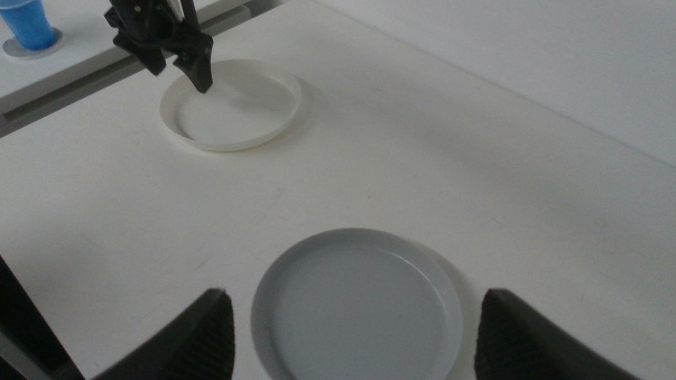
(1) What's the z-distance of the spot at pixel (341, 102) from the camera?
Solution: roughly 678 millimeters
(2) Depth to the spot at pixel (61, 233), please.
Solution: roughly 535 millimeters
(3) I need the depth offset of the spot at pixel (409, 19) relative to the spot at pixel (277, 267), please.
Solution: roughly 266 millimeters
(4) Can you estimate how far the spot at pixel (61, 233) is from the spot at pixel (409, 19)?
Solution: roughly 540 millimeters
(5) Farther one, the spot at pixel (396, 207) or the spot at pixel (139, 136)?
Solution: the spot at pixel (139, 136)
